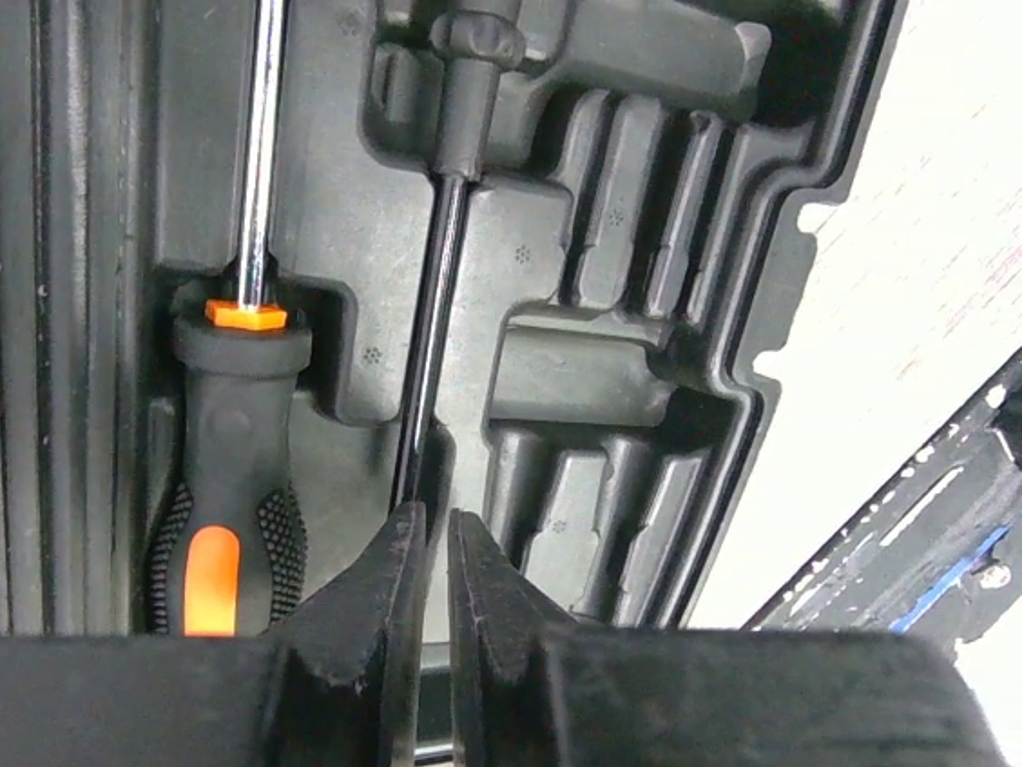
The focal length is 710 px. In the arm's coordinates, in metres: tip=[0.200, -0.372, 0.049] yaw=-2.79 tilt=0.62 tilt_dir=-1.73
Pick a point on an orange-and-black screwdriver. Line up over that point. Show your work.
Orange-and-black screwdriver: at (227, 566)
Spot straight below the gripper: (418, 501)
Gap right in the picture ≈ -0.042 m
Gap up in the picture ≈ -0.004 m
Picture right, in the arm's axes = (cos(yaw), sin(yaw)) = (cos(-2.79), sin(-2.79)) = (-0.939, -0.344)
Picture up, in the arm's axes = (-sin(yaw), cos(yaw)) = (0.344, -0.939)
Move = gap right × picture right + gap up × picture up = -0.042 × (-0.939, -0.344) + (-0.004) × (0.344, -0.939) = (0.038, 0.018) m
New position = tip + move = (0.200, -0.372) + (0.038, 0.018) = (0.238, -0.354) m
Length of the move = √(0.038² + 0.018²) = 0.042 m
Lined up already (within 0.02 m)? 0.042 ≥ 0.02, so no
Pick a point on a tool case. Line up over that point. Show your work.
Tool case: at (57, 140)
Spot straight below the gripper: (418, 501)
Gap right in the picture ≈ -0.060 m
Gap up in the picture ≈ 0.072 m
Picture right, in the arm's axes = (cos(yaw), sin(yaw)) = (cos(-2.79), sin(-2.79)) = (-0.939, -0.344)
Picture up, in the arm's axes = (-sin(yaw), cos(yaw)) = (0.344, -0.939)
Move = gap right × picture right + gap up × picture up = -0.060 × (-0.939, -0.344) + 0.072 × (0.344, -0.939) = (0.081, -0.047) m
New position = tip + move = (0.200, -0.372) + (0.081, -0.047) = (0.281, -0.419) m
Length of the move = √(0.081² + (-0.047)²) = 0.094 m
Lined up already (within 0.02 m)? 0.094 ≥ 0.02, so no
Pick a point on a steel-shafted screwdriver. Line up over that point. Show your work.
Steel-shafted screwdriver: at (481, 44)
Spot straight below the gripper: (418, 501)
Gap right in the picture ≈ 0.008 m
Gap up in the picture ≈ 0.089 m
Picture right, in the arm's axes = (cos(yaw), sin(yaw)) = (cos(-2.79), sin(-2.79)) = (-0.939, -0.344)
Picture up, in the arm's axes = (-sin(yaw), cos(yaw)) = (0.344, -0.939)
Move = gap right × picture right + gap up × picture up = 0.008 × (-0.939, -0.344) + 0.089 × (0.344, -0.939) = (0.023, -0.086) m
New position = tip + move = (0.200, -0.372) + (0.023, -0.086) = (0.223, -0.458) m
Length of the move = √(0.023² + (-0.086)²) = 0.089 m
Lined up already (within 0.02 m)? 0.089 ≥ 0.02, so no
